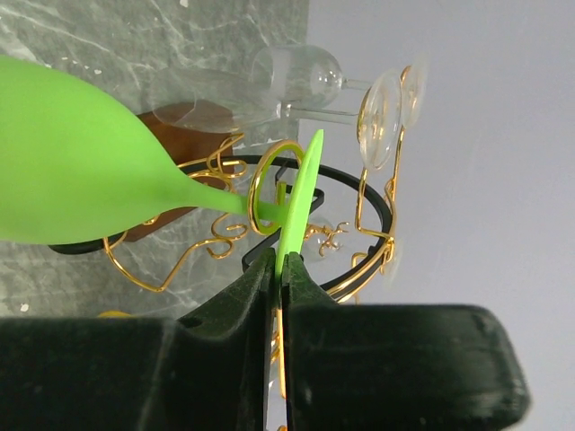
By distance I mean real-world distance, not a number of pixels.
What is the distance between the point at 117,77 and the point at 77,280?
0.218 m

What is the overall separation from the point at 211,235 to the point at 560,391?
1.924 ft

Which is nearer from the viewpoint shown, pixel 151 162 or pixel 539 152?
pixel 151 162

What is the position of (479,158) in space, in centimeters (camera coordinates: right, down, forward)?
(27.4, -8.1, 52.0)

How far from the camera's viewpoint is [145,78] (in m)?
0.382

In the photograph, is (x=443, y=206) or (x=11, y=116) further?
(x=443, y=206)

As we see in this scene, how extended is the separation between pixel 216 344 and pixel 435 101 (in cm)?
56.9

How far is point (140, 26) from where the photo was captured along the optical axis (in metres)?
0.362

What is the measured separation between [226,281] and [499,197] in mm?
450

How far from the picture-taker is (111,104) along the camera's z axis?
0.149 m

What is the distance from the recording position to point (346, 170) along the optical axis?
644mm

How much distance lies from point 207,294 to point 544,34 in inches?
23.43

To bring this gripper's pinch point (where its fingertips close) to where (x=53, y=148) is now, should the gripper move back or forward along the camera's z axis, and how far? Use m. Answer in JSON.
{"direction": "back", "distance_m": 0.023}

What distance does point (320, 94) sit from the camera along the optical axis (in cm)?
39.0

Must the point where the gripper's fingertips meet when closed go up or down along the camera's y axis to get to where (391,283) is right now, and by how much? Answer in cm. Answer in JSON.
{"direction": "down", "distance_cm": 11.3}

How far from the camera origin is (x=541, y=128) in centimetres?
47.0

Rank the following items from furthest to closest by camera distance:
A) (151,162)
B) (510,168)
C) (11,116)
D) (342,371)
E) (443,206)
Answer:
(443,206) > (510,168) > (151,162) > (11,116) > (342,371)

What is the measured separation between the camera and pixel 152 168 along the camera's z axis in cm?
14.7

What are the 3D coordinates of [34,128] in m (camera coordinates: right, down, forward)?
(-0.093, -0.030, 0.125)

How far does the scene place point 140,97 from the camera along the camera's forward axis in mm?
384

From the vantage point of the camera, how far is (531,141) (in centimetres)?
48.0

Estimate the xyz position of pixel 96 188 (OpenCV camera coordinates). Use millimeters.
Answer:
(-76, -10, 135)

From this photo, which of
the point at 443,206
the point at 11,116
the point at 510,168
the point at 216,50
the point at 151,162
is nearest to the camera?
the point at 11,116

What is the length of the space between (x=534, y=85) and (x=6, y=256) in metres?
0.630

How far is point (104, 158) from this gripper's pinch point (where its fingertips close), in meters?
0.081

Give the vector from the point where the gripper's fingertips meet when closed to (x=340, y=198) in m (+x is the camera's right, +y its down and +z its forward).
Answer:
(0.089, -0.043, 0.517)

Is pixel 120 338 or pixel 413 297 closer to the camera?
pixel 120 338
